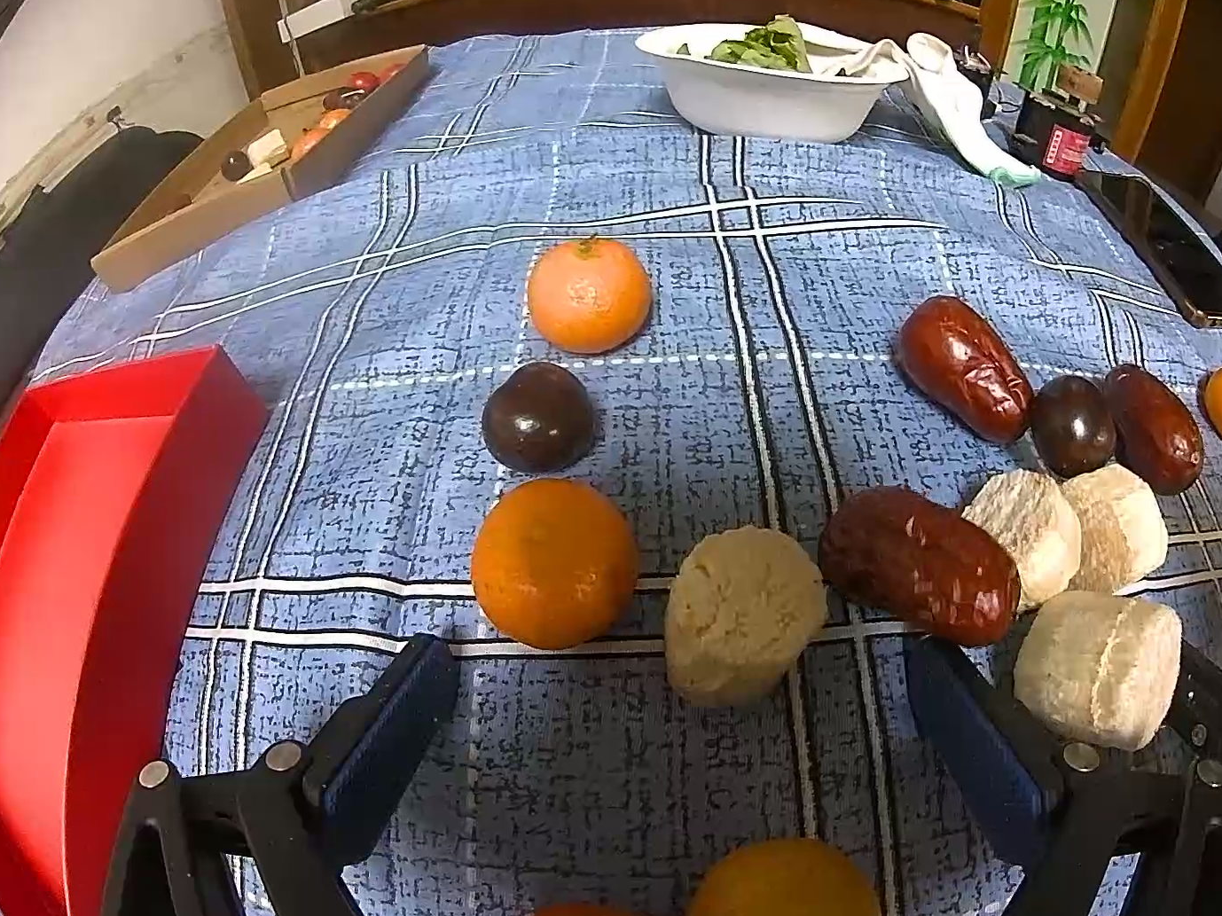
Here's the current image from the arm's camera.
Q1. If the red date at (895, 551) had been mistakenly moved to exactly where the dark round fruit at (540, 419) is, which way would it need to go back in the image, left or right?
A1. Right.

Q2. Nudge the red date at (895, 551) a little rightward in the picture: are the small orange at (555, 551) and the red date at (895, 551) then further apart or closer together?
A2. Further apart.

